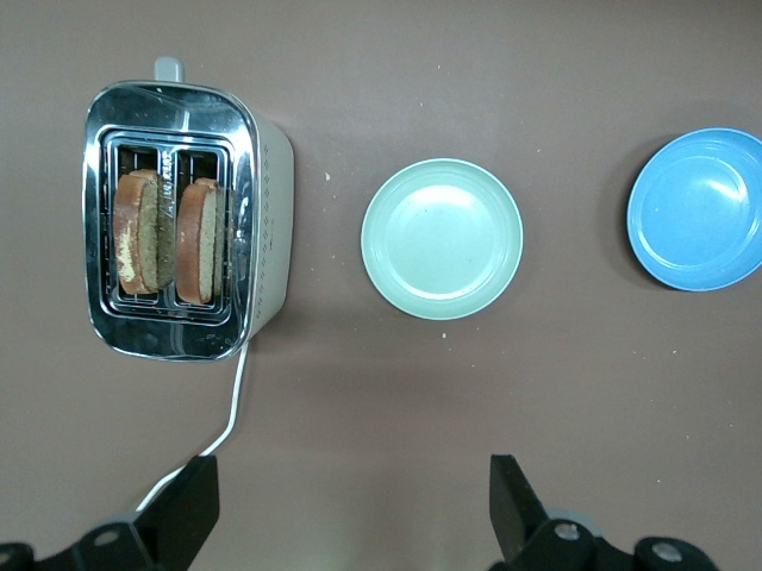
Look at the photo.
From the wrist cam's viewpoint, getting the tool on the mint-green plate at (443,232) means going up.
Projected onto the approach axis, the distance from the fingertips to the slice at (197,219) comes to 21.4 cm.
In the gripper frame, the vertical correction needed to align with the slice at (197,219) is 10.1 cm up.
